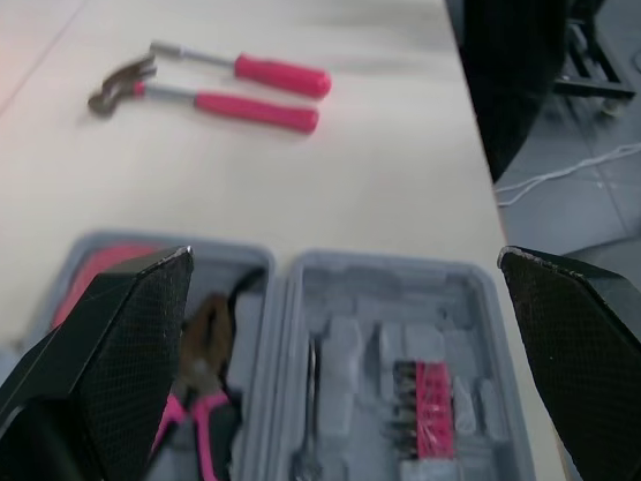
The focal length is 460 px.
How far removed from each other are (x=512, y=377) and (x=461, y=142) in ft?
0.683

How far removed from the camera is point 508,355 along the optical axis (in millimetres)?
247

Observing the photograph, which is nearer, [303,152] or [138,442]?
[138,442]

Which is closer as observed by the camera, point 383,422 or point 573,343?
point 573,343

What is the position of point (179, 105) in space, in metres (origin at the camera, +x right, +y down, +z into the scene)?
(-0.118, -0.113, 0.373)

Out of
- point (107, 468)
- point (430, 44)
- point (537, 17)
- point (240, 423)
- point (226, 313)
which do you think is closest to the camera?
point (107, 468)

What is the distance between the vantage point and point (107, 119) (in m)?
0.356

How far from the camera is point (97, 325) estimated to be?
0.208 ft

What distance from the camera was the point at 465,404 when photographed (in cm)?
23.0

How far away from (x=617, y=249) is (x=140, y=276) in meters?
0.419

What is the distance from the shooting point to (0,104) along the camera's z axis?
14.12 inches

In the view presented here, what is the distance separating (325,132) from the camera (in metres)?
0.370

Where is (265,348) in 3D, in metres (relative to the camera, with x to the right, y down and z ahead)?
(-0.028, 0.056, 0.236)

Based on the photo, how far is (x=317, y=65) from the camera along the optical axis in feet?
1.397

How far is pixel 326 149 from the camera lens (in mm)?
358

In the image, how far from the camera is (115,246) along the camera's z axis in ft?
0.853

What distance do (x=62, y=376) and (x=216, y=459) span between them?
0.169m

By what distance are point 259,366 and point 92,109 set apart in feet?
0.842

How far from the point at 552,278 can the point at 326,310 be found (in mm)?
181

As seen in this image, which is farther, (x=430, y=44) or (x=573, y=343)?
(x=430, y=44)

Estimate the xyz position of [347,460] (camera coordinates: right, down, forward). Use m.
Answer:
(0.013, 0.102, 0.215)

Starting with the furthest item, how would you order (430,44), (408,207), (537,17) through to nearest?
(537,17), (430,44), (408,207)
